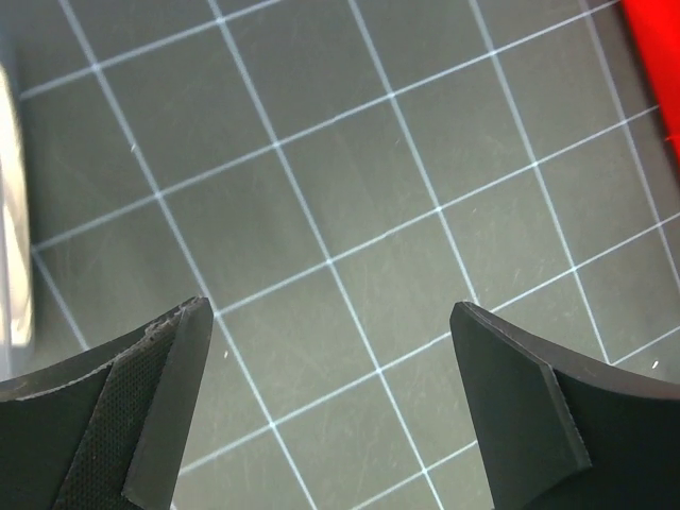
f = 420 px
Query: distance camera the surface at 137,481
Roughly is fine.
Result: Roughly 9 centimeters.
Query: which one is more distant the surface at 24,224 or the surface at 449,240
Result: Farther: the surface at 449,240
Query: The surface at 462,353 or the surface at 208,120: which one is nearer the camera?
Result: The surface at 462,353 is the nearer one.
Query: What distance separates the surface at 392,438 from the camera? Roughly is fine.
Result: The surface at 392,438 sits about 38 centimeters away.
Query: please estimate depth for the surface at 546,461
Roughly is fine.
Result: About 8 centimeters.
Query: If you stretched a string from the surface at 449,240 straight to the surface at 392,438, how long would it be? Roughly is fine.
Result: 19 centimeters
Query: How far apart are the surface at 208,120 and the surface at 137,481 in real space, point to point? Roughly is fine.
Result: About 30 centimeters, straight-line.
